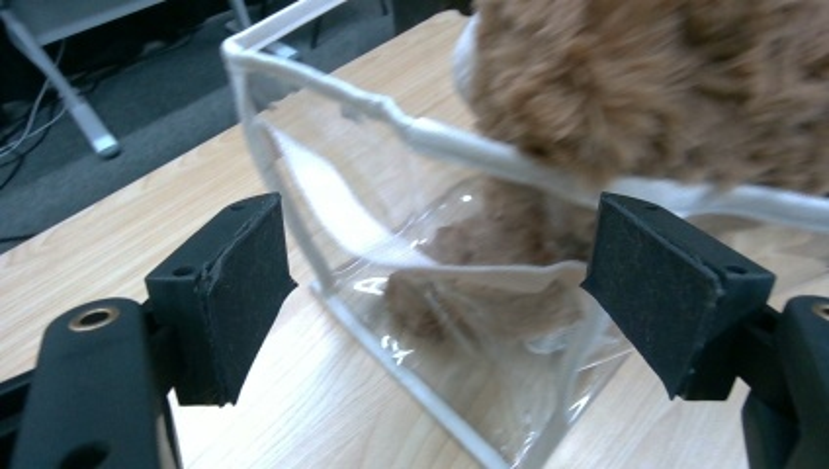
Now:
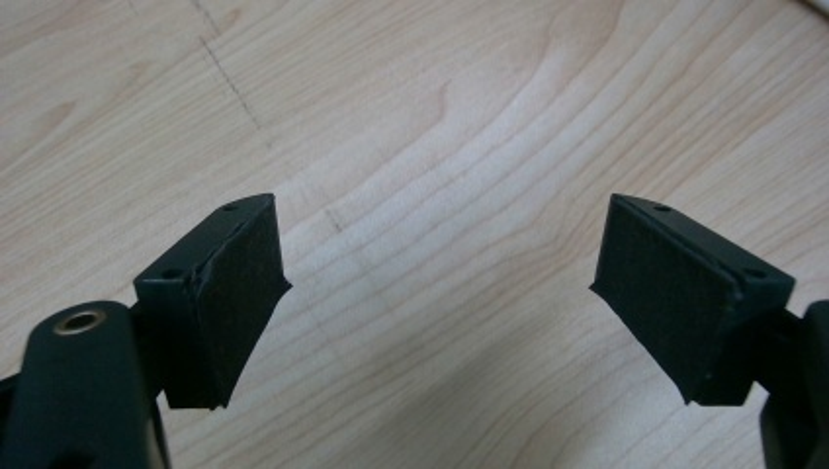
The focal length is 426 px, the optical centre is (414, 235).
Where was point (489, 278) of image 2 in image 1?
out of view
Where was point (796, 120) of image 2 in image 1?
out of view
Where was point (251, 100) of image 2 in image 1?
out of view
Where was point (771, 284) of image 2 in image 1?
on the gripper
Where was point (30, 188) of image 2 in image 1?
out of view
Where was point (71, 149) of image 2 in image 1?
out of view
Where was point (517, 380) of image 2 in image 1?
out of view
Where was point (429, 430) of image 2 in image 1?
out of view
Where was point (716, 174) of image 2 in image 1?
out of view
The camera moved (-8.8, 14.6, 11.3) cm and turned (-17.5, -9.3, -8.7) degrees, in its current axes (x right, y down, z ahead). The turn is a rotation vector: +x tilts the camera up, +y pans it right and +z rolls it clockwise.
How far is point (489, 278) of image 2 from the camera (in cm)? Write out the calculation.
In image 1: out of view, so can't triangulate
Estimated depth ≈ 14.0 cm
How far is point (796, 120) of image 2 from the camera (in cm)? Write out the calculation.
In image 1: out of view, so can't triangulate
Estimated depth ≈ 15.0 cm
